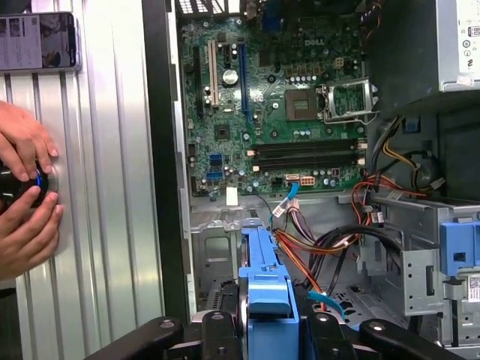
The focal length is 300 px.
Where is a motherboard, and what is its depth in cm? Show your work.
Pixel: (285, 98)
Endpoints: (270, 23), (277, 192)
Size in the image = sqrt((277 - 270)^2 + (192 - 23)^2) = 169 px
Physical size ≈ 22.9 cm
Distance from the camera = focal length * physical size / size in the image = 300 * 22.9 / 169 = 40.7 cm
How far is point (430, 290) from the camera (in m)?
0.269
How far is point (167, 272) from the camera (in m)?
0.256
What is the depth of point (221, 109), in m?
0.405
